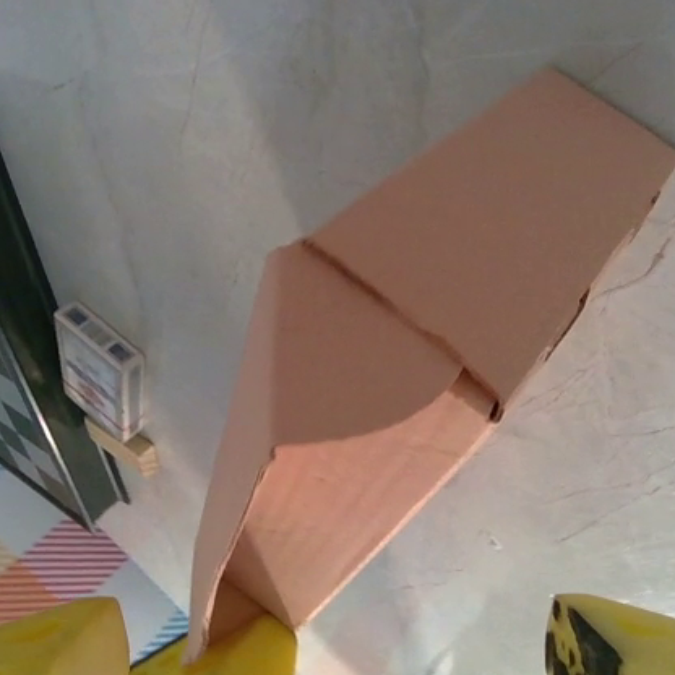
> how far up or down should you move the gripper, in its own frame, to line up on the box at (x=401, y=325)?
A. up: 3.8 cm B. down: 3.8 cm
A
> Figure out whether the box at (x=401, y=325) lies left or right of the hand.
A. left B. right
B
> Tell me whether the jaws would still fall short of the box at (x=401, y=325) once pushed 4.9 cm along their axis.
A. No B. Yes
A
